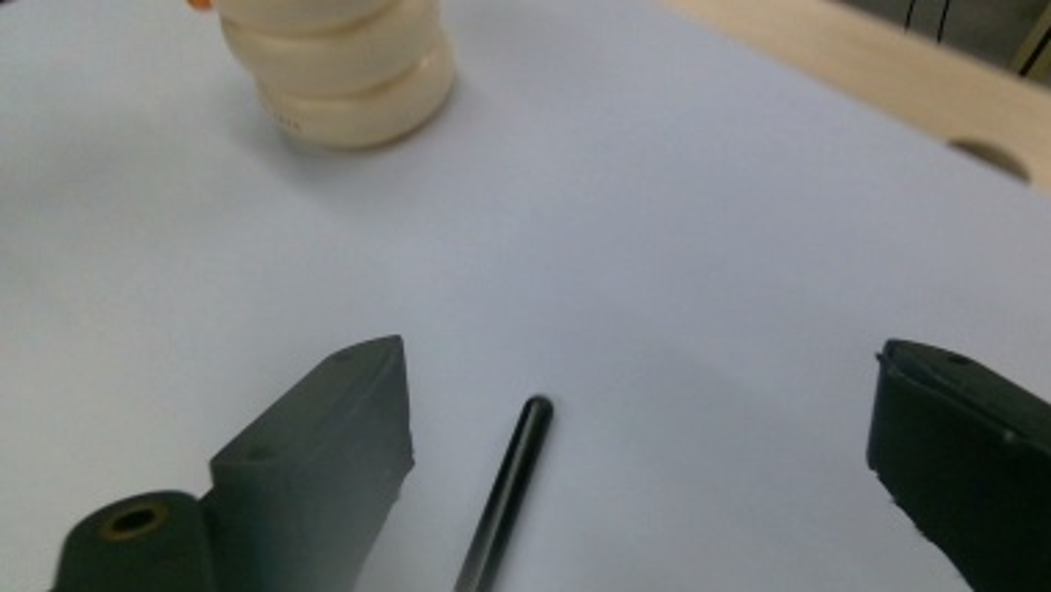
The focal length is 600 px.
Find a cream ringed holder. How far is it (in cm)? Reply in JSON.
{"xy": [338, 70], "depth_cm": 26.7}
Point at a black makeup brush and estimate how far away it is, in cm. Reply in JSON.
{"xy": [499, 526], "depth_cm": 20.2}
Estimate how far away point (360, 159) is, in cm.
30.8
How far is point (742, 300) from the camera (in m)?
0.254
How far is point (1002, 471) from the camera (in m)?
0.074
